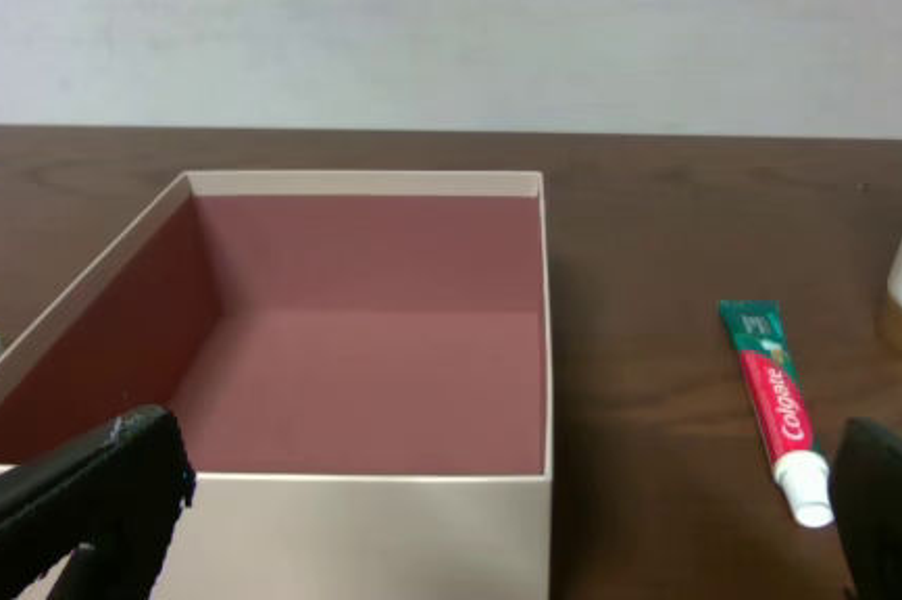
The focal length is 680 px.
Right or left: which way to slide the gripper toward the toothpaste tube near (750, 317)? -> Right
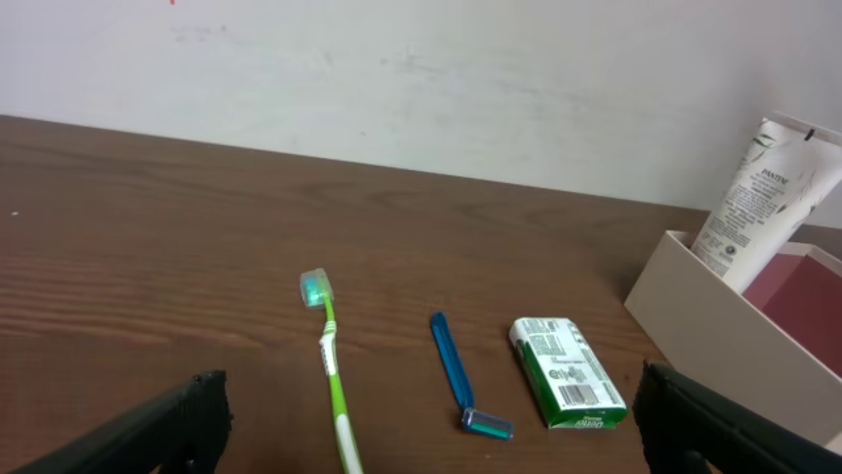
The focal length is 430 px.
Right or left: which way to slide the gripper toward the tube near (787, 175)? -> Right
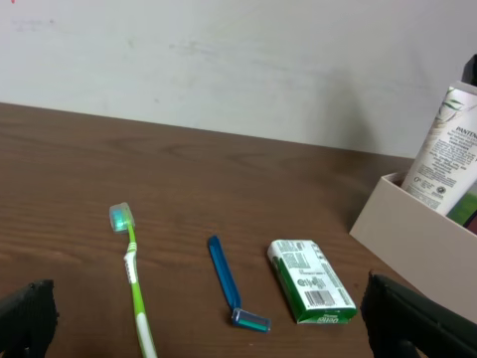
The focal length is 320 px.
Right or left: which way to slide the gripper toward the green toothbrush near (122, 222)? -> Left
